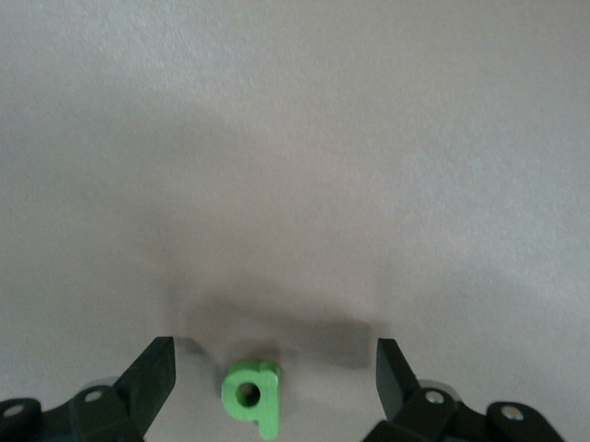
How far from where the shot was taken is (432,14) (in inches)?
5.33

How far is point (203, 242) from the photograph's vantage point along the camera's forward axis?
147mm

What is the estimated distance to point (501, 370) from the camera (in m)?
0.155

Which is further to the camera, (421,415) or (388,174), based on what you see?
(388,174)

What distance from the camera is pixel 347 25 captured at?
136 millimetres

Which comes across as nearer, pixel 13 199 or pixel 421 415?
pixel 421 415

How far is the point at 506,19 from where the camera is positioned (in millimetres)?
136

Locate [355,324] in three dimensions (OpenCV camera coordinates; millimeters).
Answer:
(24, 42, 152)

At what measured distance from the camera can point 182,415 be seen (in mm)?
157

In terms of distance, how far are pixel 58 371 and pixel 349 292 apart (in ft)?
0.430

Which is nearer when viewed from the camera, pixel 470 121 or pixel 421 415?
pixel 421 415

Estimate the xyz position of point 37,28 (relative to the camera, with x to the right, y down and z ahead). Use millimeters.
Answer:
(-99, -75, 135)

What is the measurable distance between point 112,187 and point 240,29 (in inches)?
3.17

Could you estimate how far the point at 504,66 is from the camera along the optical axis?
0.138 meters

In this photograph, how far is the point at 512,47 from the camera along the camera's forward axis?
0.449 ft

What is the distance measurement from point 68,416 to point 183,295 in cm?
5.8

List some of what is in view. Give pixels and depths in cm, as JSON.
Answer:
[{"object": "small green lowercase letter", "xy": [252, 397], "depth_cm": 15.4}]

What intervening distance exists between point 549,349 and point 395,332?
68mm
